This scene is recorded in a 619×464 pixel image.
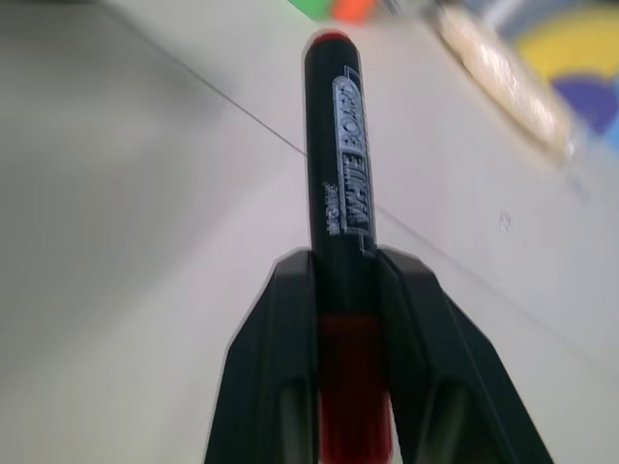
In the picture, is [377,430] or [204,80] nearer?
[377,430]

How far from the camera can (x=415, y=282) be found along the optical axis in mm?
73

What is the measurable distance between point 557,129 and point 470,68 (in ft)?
0.425

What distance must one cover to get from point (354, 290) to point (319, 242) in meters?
0.015

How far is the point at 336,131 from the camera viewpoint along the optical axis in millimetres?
97

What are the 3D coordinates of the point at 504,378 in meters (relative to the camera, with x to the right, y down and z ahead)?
(0.032, 0.024, 0.061)

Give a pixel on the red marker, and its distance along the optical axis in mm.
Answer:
(340, 156), 95 mm

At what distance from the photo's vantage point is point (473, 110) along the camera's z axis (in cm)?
40.1

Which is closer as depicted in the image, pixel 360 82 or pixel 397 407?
pixel 397 407

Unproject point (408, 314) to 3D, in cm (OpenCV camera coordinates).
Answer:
(1.8, 1.5, 6.7)

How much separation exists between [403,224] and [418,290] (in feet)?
0.656

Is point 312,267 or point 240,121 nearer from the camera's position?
point 312,267

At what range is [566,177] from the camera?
0.418 m

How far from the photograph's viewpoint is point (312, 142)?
0.099m

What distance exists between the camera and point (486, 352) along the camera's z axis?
6.3 cm

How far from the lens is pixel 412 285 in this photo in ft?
0.236

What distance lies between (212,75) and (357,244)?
0.213 m

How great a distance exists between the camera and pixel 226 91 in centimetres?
25.4
